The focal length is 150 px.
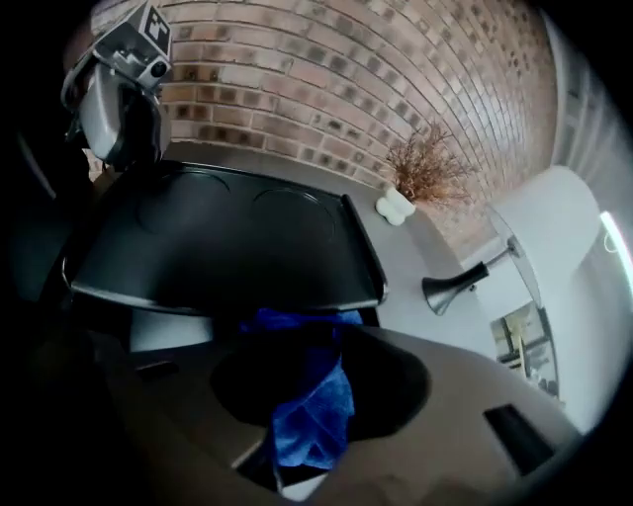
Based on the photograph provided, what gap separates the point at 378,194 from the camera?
20.18 inches

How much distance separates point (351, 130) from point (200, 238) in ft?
1.871

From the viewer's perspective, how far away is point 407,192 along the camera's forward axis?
33.1cm

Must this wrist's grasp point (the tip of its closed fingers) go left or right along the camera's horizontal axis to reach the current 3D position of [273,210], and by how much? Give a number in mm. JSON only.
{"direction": "left", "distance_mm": 33}

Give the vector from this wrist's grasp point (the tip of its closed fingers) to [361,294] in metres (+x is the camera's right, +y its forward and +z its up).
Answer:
(0.044, 0.014, 0.017)

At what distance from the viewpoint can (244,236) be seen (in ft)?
0.340

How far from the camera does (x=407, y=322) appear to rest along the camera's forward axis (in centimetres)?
21.8

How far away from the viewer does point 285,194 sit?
14.9cm

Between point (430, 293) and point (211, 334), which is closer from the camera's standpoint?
point (211, 334)

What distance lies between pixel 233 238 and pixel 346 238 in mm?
101

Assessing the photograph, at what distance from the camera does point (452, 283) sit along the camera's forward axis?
252 mm

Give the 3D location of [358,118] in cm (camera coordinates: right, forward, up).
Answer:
(13.7, 39.3, 44.6)

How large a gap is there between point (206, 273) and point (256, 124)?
51.2 centimetres

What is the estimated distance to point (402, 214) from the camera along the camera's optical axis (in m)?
0.368

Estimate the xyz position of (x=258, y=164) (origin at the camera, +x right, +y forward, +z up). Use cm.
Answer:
(-13.7, 30.5, 20.1)

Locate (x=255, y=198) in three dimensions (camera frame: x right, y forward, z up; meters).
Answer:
(-0.058, 0.129, 0.049)

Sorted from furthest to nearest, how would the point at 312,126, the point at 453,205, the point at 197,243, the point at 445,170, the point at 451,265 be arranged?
the point at 453,205 > the point at 451,265 > the point at 312,126 > the point at 445,170 > the point at 197,243

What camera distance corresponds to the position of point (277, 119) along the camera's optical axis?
1.193 ft

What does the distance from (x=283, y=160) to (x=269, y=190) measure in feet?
0.948

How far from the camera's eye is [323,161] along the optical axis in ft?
1.699

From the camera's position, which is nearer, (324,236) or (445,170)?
(324,236)

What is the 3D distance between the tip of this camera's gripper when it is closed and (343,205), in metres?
0.139

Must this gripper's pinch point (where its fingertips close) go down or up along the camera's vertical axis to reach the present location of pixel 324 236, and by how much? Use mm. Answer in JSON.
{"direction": "up", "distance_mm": 66}

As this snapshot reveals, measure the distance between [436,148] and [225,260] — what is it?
40.4 cm

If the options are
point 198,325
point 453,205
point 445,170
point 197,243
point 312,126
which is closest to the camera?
point 197,243

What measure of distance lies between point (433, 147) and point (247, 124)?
50.7 cm

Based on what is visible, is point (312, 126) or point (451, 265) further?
point (451, 265)
